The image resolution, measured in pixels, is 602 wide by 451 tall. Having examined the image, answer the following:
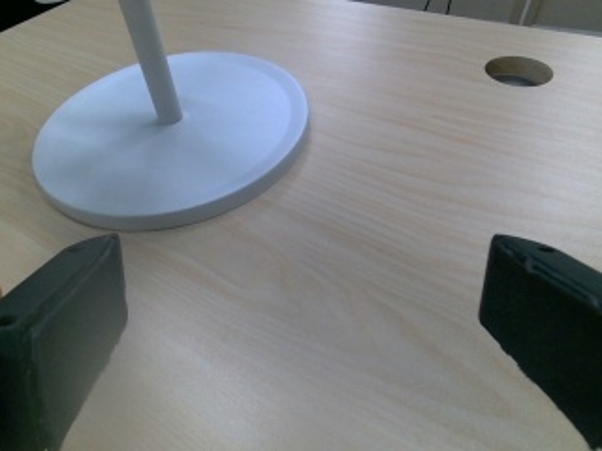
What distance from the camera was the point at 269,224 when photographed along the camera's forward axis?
0.798ft

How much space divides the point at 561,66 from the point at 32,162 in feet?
1.359

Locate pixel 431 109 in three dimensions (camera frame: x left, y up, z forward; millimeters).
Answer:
(-97, 86, 314)

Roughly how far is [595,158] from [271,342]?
233 millimetres

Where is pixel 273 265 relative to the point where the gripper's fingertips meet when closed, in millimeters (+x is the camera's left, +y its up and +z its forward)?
(14, -16, 110)

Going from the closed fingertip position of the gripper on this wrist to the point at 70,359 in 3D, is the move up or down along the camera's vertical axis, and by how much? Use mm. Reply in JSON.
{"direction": "down", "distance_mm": 17}

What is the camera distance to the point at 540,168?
0.266 metres

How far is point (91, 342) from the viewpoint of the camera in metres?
0.075

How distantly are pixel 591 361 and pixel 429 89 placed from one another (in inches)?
11.70

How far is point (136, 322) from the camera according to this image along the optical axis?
0.201m

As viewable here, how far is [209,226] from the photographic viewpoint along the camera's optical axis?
24.3 cm

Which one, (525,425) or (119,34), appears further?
(119,34)

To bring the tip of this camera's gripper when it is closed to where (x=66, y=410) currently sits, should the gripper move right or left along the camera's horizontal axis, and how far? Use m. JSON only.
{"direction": "left", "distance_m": 0.039}

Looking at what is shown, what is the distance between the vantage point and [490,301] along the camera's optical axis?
97 millimetres

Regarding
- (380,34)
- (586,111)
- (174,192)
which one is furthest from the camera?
(380,34)

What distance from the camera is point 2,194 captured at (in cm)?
27.1

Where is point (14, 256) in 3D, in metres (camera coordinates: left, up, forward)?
(0.174, -0.019, 0.233)

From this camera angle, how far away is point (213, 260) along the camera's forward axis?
227 mm

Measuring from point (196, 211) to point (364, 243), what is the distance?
0.100 m

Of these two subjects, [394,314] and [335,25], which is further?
[335,25]

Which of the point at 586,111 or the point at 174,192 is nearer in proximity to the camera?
the point at 174,192

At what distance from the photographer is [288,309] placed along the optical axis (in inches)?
8.07

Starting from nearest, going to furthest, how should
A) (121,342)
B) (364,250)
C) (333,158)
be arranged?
(121,342) → (364,250) → (333,158)

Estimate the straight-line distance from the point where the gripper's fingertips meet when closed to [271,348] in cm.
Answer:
9.4

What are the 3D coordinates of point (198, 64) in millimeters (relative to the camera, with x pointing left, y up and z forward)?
(91, 143, 357)

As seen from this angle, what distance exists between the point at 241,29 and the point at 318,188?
26.2 cm

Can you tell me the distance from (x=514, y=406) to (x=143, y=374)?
15.9 centimetres
